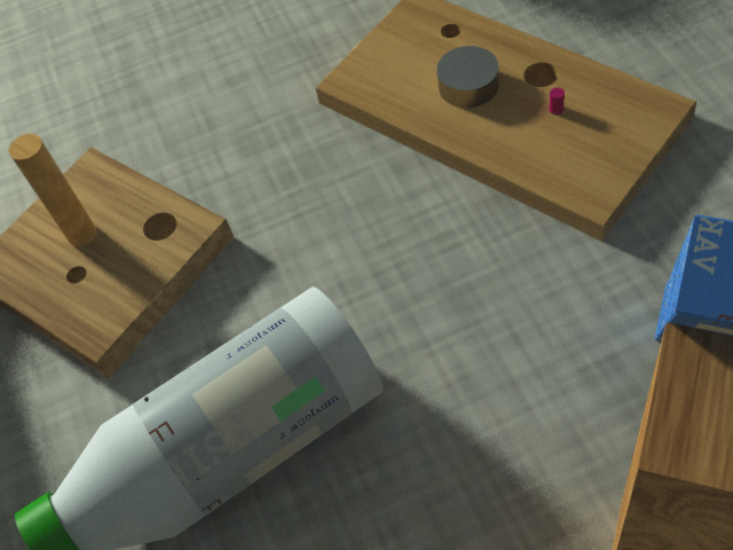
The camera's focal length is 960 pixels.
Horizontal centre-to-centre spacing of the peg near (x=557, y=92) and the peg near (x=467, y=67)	4.4 cm
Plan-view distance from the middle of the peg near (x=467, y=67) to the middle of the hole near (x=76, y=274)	20.2 cm
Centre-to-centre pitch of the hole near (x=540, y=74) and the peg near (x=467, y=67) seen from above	3.5 cm
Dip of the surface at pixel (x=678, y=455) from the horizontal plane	0°
